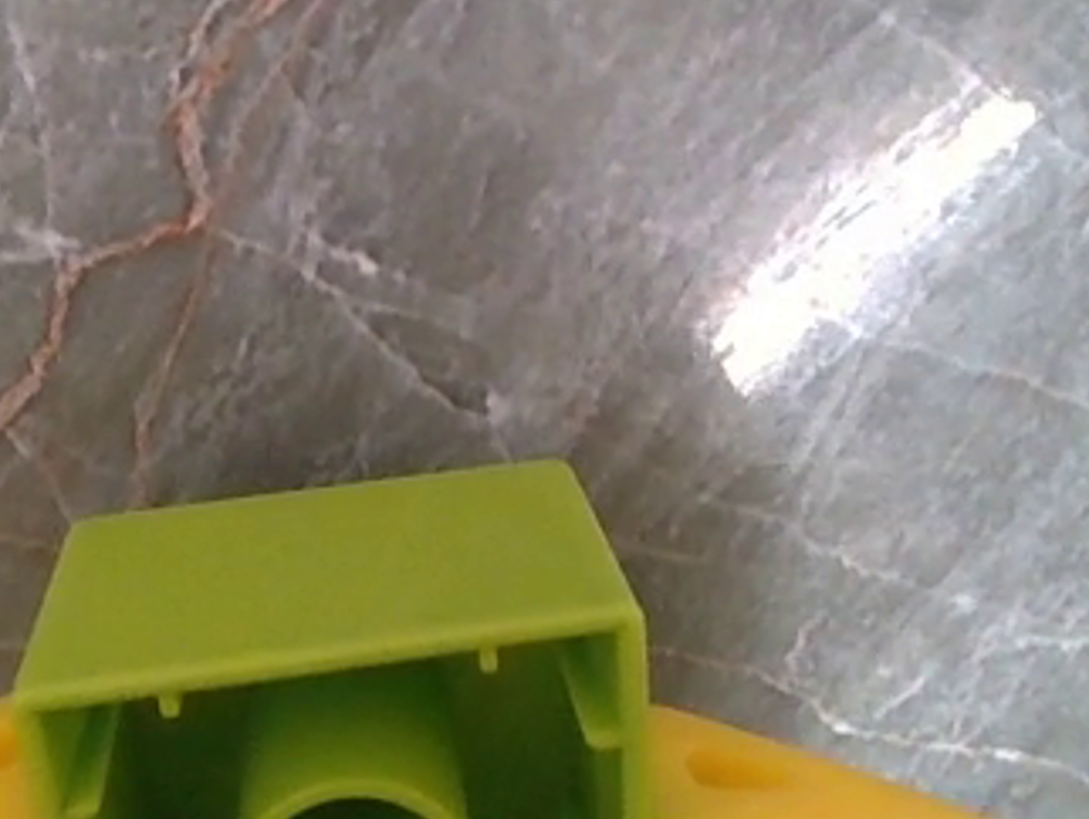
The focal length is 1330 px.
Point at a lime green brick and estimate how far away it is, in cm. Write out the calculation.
Position in the image: (336, 725)
Endpoints: (38, 794), (647, 770)
Size in pixels = √((647 - 38)² + (794 - 770)²) = 609 px
Real size ≈ 3.1 cm
Distance = focal length × real size / size in pixels = 1330 × 3.1 / 609 = 6.8 cm
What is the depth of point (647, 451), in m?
0.089
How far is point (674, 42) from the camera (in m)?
0.082
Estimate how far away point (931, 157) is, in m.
0.085
